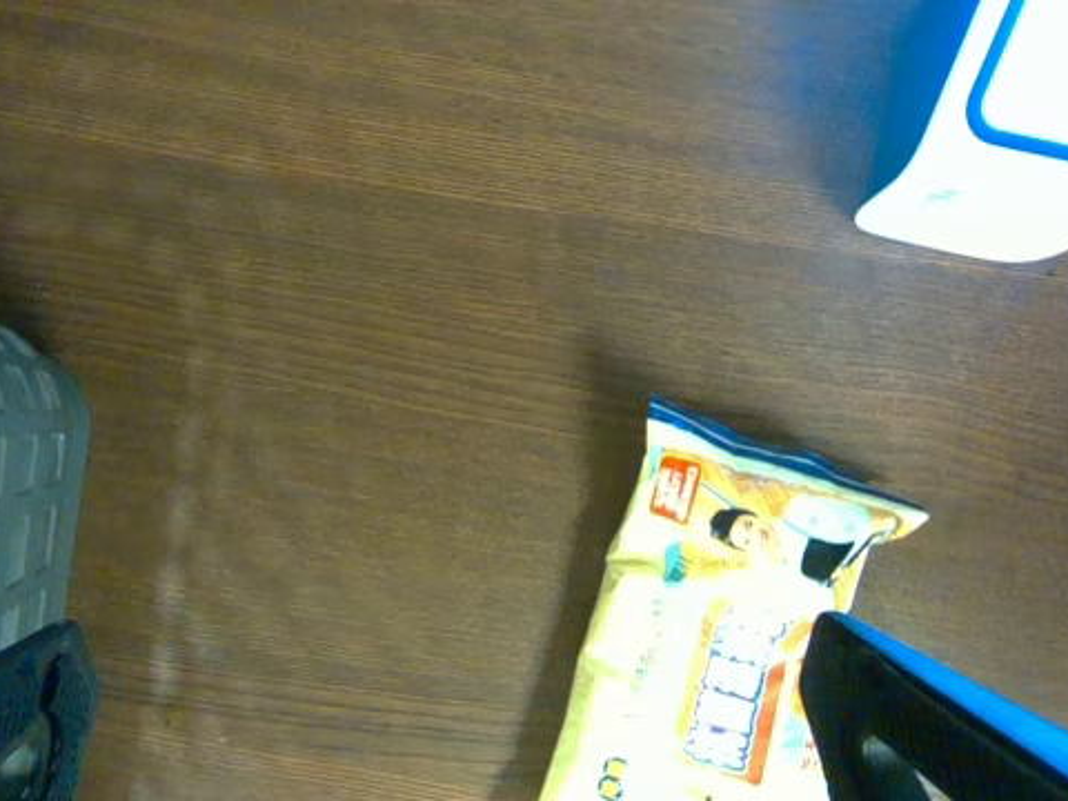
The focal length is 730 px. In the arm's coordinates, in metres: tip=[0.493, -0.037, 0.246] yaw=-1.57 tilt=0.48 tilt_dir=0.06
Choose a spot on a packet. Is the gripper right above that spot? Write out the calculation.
Packet: at (750, 530)
Where the gripper would land: (468, 484)
Offset right in the image ≈ 0.122 m
Offset up in the image ≈ -0.015 m
Image right, in the arm's axes = (cos(yaw), sin(yaw)) = (cos(-1.57), sin(-1.57)) = (0.001, -1.000)
Image up, in the arm's axes = (-sin(yaw), cos(yaw)) = (1.000, 0.001)
Move = offset right × image right + offset up × image up = 0.122 × (0.001, -1.000) + (-0.015) × (1.000, 0.001) = (-0.015, -0.122) m
Goal = tip + move = (0.493, -0.037) + (-0.015, -0.122) = (0.478, -0.159) m
Distance to move = √((-0.015)² + (-0.122)²) = 0.123 m
Lined up (within 0.02 m)? 0.123 ≥ 0.02, so no
